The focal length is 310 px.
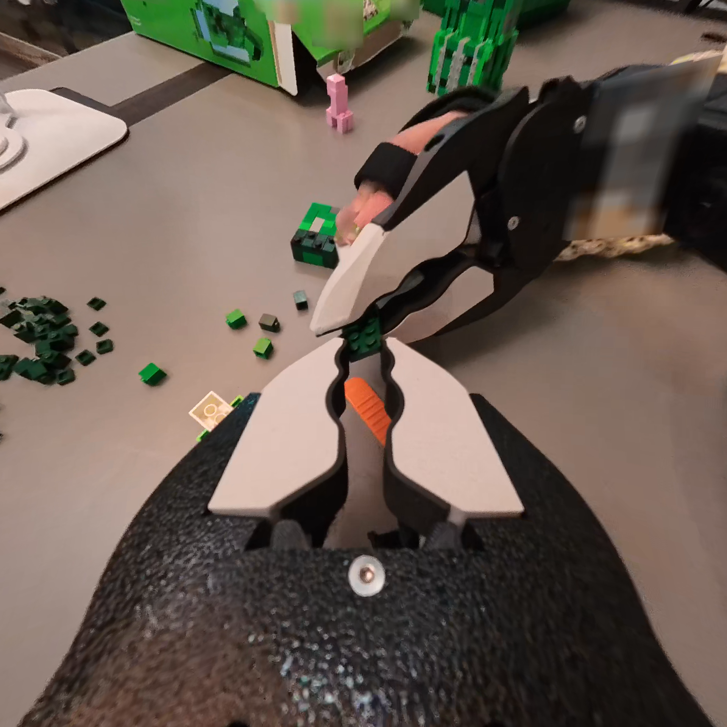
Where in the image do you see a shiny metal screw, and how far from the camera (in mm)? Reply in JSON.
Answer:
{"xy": [366, 575], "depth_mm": 52}

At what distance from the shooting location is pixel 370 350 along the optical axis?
0.438 feet

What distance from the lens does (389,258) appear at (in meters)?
0.129

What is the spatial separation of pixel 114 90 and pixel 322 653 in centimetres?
54.0

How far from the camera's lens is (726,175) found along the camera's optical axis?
3.50 inches

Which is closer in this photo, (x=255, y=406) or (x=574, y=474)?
(x=255, y=406)

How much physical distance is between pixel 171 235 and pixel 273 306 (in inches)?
4.47

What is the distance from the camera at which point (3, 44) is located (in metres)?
1.898

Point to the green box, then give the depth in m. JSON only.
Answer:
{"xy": [220, 39], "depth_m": 0.347}

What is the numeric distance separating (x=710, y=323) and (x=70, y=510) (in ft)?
1.343

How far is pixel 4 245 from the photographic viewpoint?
23.3 cm

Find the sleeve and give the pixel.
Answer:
(613, 245)

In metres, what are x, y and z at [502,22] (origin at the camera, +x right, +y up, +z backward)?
(0.133, 0.328, -0.293)

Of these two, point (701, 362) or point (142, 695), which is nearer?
point (142, 695)

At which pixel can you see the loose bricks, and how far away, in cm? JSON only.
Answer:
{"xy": [151, 372], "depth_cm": 17.9}

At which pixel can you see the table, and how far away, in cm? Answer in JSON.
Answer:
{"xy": [197, 204], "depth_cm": 26.1}

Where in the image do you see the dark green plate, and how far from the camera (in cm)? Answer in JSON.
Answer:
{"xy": [363, 338], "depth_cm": 13.9}

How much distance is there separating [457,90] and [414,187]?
0.084 m

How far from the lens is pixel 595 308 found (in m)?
0.219

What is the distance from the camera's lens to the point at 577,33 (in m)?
0.453

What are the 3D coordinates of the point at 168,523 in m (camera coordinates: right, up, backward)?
(-0.039, -0.032, -0.060)

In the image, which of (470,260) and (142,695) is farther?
(470,260)

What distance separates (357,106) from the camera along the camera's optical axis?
1.122ft
